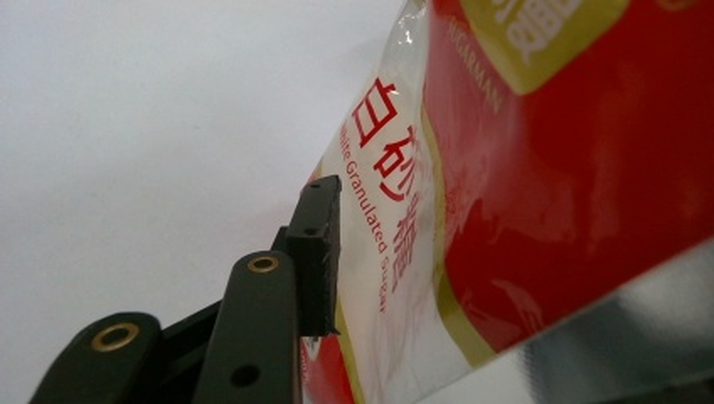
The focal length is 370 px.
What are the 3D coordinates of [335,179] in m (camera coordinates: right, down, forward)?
(-0.006, -0.007, 0.110)

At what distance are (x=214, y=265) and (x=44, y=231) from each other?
78 mm

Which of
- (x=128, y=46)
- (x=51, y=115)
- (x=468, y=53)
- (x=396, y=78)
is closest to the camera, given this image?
(x=468, y=53)

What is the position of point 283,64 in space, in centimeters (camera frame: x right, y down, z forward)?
(-5.9, -11.0, 29.2)

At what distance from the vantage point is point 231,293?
0.064m

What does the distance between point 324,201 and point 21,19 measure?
0.278m

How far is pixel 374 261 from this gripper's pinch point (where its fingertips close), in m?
0.020

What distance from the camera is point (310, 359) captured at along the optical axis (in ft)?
0.446

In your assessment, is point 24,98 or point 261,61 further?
point 261,61

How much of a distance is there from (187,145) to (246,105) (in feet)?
0.176

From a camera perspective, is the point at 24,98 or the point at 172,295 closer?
the point at 172,295

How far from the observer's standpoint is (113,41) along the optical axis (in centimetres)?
24.9

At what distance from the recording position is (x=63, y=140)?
7.76 inches

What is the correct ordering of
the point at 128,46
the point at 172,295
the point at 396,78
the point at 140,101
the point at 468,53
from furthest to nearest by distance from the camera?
the point at 128,46 > the point at 140,101 > the point at 172,295 > the point at 396,78 > the point at 468,53

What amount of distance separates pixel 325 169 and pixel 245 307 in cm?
9.0

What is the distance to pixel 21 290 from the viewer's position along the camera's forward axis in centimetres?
15.4

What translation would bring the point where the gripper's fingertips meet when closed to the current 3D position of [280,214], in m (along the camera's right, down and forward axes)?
(-0.055, 0.005, 0.103)

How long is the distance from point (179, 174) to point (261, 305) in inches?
6.80

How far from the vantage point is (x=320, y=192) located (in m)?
0.098

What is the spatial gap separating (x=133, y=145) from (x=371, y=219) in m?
0.173

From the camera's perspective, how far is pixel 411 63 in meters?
0.093

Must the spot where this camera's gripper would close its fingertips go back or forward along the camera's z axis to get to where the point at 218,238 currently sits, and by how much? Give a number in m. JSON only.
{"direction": "forward", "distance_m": 0.083}

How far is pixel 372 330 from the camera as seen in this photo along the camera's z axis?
0.306 ft

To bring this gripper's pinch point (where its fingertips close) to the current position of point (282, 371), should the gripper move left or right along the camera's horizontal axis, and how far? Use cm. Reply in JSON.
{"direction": "left", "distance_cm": 2.0}

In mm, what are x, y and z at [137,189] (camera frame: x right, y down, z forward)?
(-118, -7, 195)

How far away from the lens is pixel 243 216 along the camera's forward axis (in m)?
0.206

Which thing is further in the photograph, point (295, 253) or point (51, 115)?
point (51, 115)
